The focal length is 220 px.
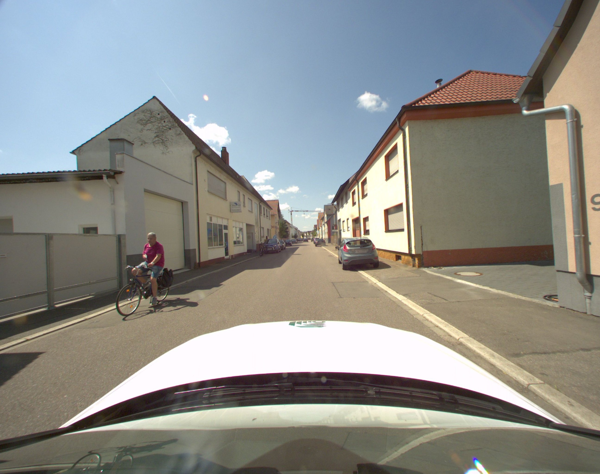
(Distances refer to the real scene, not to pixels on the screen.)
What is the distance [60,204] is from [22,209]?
1391 millimetres

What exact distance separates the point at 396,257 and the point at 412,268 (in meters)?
2.38

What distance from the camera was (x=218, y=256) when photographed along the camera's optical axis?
1639 centimetres

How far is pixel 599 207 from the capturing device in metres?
3.44

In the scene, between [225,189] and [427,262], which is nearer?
[427,262]

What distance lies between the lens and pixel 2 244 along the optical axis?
4.88m

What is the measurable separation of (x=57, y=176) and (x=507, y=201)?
16.6 m

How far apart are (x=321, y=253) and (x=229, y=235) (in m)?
8.75

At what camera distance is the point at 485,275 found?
23.1 ft

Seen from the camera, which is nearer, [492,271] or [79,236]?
[79,236]

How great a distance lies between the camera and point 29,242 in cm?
535

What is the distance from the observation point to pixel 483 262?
912cm

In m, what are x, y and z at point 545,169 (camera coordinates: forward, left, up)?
(4.16, -4.48, 1.22)

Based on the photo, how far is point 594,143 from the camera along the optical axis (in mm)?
3464

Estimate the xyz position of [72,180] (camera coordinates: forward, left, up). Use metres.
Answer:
(8.23, 8.51, 1.98)

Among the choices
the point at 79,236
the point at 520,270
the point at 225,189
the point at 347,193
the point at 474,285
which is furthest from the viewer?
the point at 347,193

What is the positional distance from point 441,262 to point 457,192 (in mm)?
2870

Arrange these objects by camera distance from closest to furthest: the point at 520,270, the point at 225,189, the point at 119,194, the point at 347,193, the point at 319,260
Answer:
the point at 520,270, the point at 119,194, the point at 319,260, the point at 225,189, the point at 347,193

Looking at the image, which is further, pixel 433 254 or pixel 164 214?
pixel 164 214

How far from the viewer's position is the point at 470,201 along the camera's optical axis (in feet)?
30.2

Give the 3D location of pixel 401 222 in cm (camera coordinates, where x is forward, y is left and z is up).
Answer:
(1090, -474, 62)

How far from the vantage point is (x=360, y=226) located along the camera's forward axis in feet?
62.0

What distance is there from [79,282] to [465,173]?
1387cm
